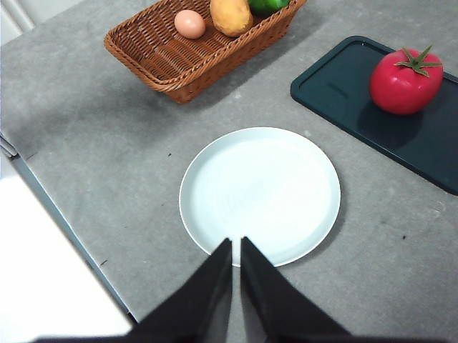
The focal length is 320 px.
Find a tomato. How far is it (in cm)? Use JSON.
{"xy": [403, 81], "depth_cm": 37.1}
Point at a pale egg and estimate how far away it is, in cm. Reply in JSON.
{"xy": [189, 23], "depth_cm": 52.9}
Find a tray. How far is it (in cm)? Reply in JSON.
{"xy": [429, 142], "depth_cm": 39.0}
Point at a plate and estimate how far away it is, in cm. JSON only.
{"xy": [214, 171], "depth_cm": 41.3}
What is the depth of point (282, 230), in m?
0.359
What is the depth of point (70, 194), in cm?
43.3
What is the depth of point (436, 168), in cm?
37.0
